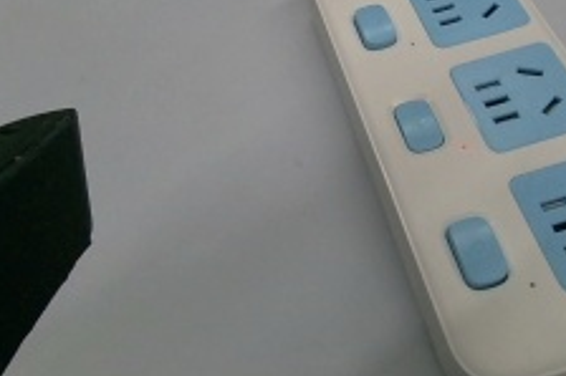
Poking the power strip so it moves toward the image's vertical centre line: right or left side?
right
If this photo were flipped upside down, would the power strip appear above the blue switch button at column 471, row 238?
no
